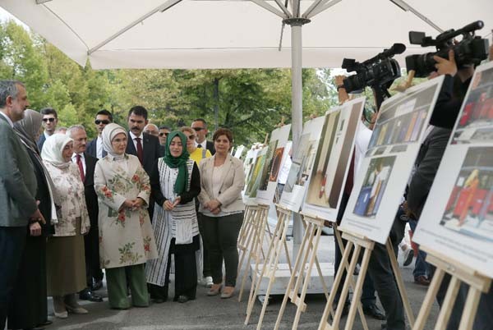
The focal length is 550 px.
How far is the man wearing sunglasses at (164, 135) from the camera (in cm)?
793.4
